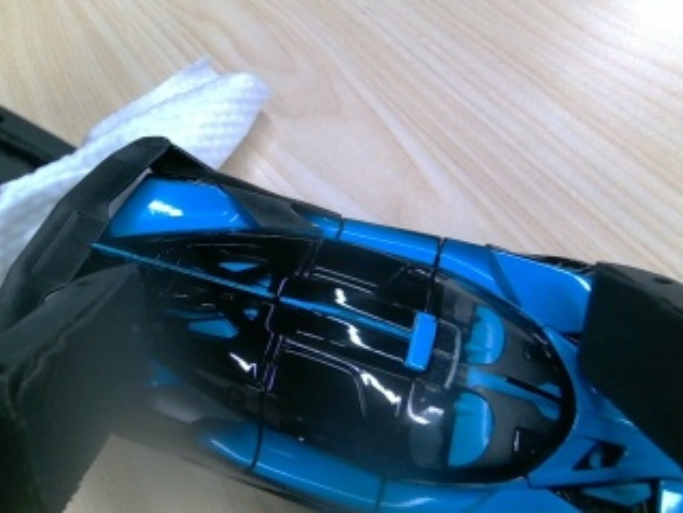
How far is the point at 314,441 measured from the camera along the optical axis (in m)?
0.086

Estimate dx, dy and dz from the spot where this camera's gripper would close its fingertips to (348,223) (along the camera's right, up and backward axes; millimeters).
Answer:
(-2, 15, -2)

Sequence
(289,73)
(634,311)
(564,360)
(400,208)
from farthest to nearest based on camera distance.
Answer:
(289,73) > (400,208) > (564,360) > (634,311)

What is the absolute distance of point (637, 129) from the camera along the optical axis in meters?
0.163

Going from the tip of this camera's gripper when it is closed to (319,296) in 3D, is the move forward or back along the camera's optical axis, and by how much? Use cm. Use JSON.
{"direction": "back", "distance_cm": 2.1}

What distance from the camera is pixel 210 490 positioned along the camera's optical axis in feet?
0.345

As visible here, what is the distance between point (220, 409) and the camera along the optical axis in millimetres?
89

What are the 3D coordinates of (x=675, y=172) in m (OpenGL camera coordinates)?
(0.107, 0.027, -0.153)

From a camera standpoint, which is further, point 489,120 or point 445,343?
point 489,120

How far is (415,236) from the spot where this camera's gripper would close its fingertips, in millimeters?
18

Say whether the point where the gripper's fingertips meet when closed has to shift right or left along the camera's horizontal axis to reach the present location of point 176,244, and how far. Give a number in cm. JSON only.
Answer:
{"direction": "left", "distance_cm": 4.2}

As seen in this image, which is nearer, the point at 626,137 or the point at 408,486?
the point at 408,486

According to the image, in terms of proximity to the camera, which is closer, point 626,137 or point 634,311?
point 634,311

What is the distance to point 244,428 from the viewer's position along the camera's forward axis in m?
0.088

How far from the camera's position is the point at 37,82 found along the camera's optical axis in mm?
184

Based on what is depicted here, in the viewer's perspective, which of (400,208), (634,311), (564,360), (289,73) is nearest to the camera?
(634,311)

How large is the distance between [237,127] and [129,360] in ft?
0.324

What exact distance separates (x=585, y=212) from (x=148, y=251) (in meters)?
0.126

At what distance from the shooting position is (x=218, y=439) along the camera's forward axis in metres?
0.089

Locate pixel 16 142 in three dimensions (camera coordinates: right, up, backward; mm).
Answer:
(-83, 29, -113)

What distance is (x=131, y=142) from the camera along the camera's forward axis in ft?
0.387

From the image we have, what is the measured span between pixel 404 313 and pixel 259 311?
0.093ft

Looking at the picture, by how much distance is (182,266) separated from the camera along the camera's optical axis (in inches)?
3.97

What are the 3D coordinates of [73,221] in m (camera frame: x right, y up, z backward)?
(-0.063, 0.008, -0.106)

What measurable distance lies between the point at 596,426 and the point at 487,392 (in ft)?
0.070

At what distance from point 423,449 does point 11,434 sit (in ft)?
0.213

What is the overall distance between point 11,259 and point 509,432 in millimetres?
122
